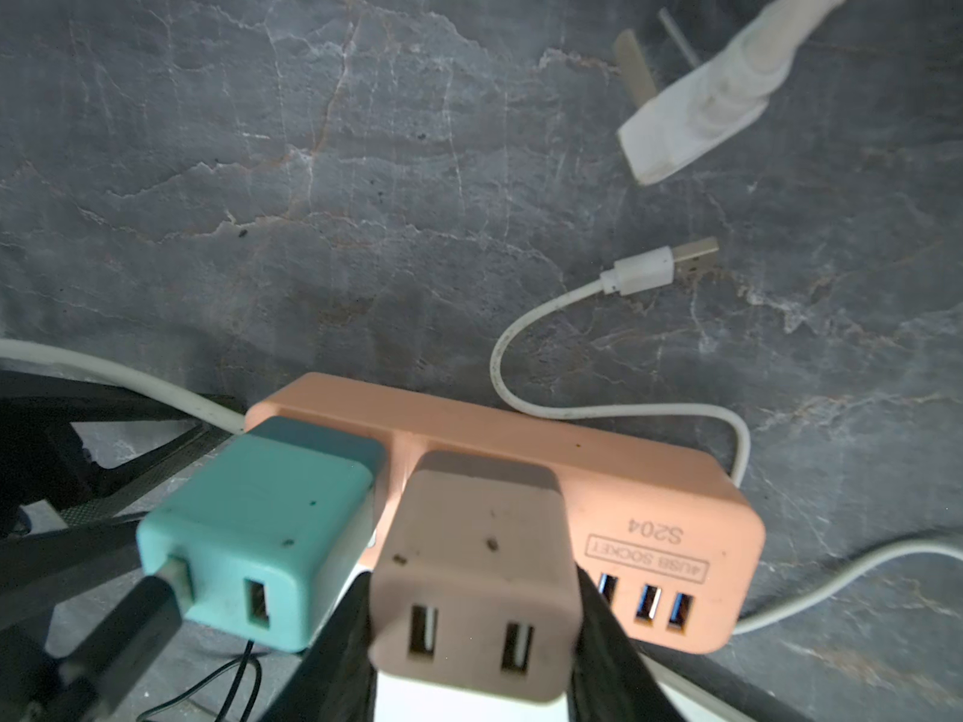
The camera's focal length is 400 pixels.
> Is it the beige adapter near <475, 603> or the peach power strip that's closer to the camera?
The beige adapter
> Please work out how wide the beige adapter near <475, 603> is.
Around 0.037 m
